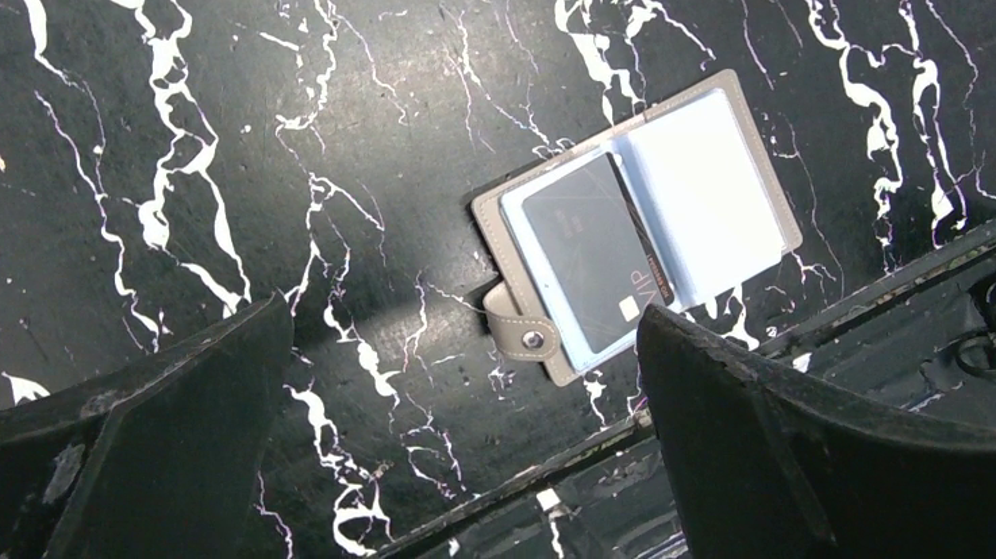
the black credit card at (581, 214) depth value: 281 mm.
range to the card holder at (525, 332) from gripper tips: 135 mm.
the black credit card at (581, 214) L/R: Right.
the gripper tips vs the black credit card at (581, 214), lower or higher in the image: Lower.
